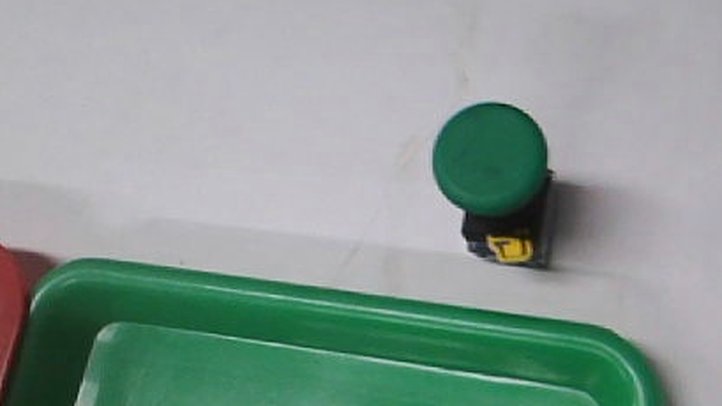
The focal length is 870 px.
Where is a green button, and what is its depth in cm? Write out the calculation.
Location: (488, 157)
Edge pixels: (433, 159), (546, 159)
Apparent size = 546 − 433 = 113 px
Real size ≈ 3.7 cm
Depth = focal length × real size ÷ apparent size = 870 × 3.7 ÷ 113 = 28.5 cm
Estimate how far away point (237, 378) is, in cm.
34.8
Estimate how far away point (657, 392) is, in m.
0.303
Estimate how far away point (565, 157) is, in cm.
35.9
